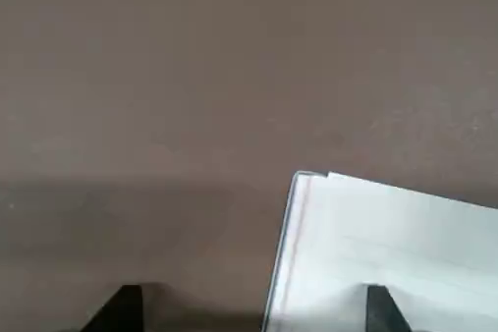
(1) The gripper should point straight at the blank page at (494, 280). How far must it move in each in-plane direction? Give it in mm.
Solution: right 88; up 12
